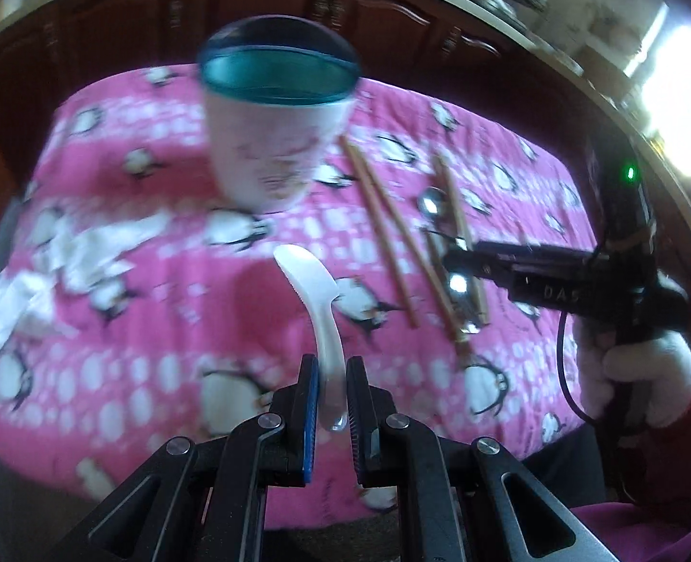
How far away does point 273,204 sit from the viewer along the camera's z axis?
0.767ft

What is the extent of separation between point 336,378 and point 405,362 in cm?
10.6

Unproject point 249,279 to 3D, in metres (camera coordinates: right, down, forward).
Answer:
(-0.068, -0.001, 0.203)

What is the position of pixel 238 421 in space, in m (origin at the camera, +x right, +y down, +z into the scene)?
(-0.062, 0.082, 0.152)

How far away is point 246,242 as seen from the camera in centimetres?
21.8

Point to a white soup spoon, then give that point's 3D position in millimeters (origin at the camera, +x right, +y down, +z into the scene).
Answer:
(308, 289), at (-17, 4, 139)

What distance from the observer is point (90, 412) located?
12.0cm

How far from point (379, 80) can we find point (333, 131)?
86.9 cm

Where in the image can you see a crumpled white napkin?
[61,269]

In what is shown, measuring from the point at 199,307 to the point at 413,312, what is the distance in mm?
159

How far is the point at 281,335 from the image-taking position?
0.189 meters

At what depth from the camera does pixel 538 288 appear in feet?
0.461

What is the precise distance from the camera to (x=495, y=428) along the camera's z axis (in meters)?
0.195

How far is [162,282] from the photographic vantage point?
0.180 metres

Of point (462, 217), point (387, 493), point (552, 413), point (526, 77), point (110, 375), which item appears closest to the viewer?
point (110, 375)

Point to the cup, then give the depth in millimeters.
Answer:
(277, 140), 170 millimeters

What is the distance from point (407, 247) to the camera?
0.864 feet

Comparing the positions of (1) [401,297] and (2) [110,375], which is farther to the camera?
(1) [401,297]

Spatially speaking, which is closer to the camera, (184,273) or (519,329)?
(184,273)

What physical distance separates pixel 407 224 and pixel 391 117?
0.171 m
